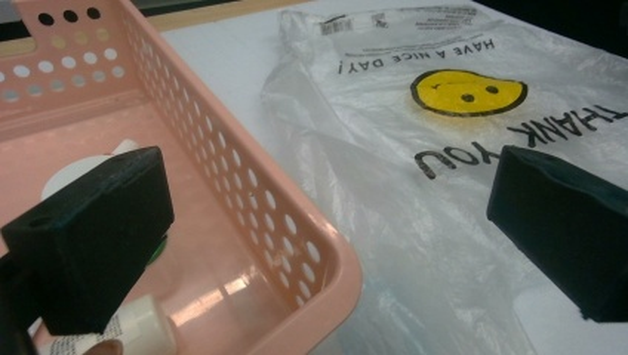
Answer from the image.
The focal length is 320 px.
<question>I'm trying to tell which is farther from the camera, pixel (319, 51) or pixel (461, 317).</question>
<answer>pixel (319, 51)</answer>
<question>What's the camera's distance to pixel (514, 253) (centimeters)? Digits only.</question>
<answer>21.0</answer>
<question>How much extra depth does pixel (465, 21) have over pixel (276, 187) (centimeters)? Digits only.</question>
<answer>32.6</answer>
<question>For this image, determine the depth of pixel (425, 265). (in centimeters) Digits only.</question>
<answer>19.9</answer>
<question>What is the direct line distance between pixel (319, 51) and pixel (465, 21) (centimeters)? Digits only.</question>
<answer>24.2</answer>
